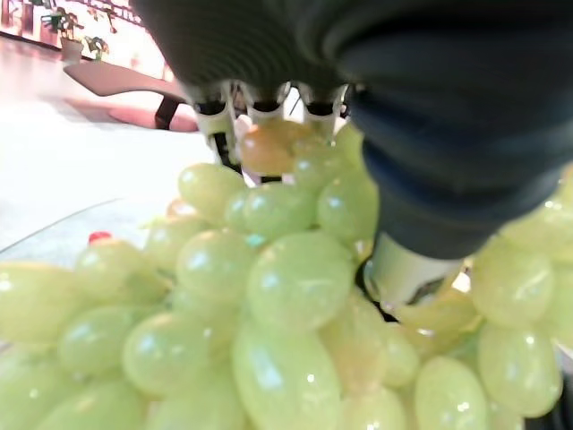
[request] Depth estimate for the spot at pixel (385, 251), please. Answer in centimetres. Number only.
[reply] 7.6
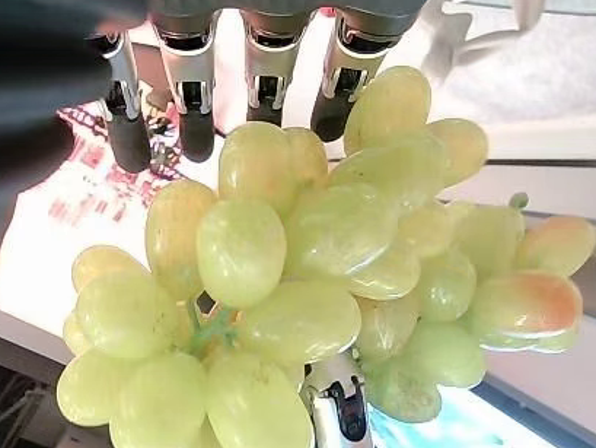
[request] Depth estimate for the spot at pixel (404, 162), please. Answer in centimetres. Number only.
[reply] 12.4
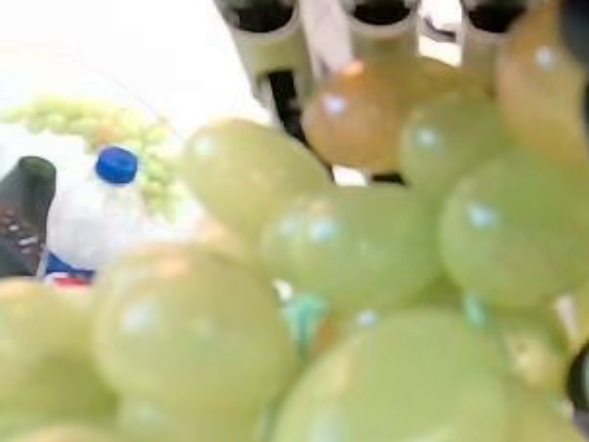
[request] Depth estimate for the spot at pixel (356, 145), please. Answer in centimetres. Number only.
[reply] 12.9
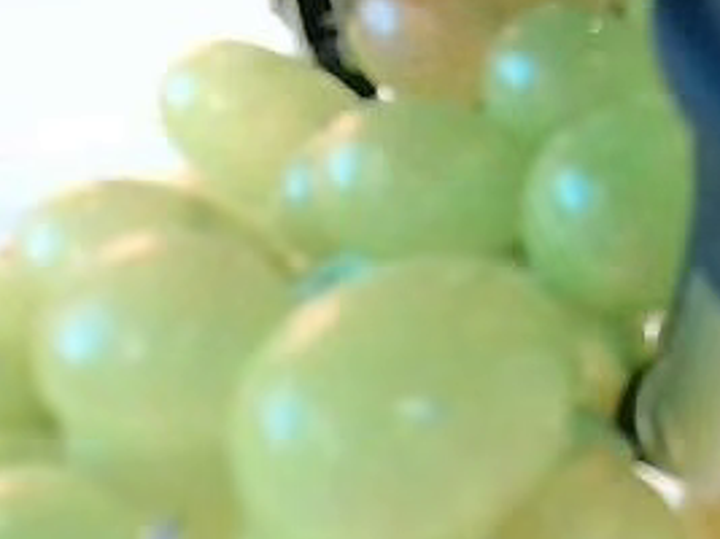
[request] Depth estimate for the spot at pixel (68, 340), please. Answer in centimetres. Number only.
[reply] 9.4
